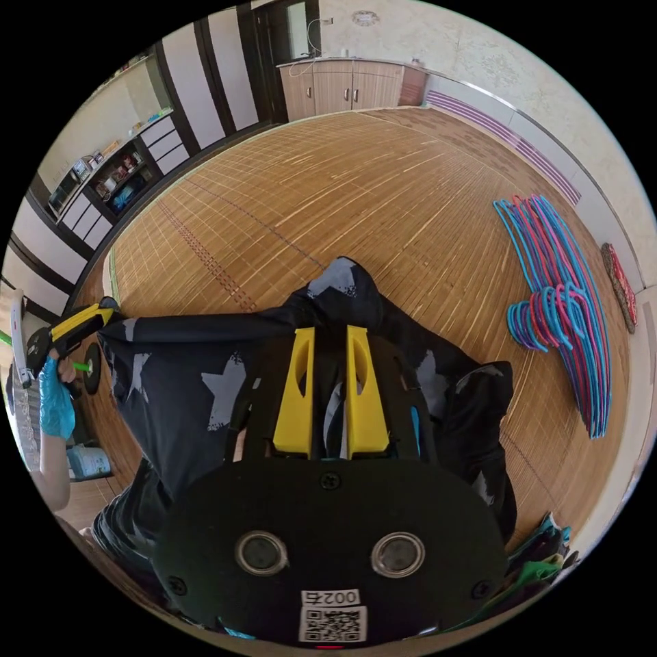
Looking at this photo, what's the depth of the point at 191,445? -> approximately 7.9 inches
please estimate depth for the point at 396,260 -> approximately 12.2 inches
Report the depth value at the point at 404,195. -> approximately 14.6 inches
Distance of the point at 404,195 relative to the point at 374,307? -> approximately 13.5 inches
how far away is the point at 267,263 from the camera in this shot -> approximately 12.4 inches
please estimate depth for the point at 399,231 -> approximately 13.1 inches
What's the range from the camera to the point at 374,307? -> approximately 9.8 inches
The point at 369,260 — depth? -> approximately 12.2 inches
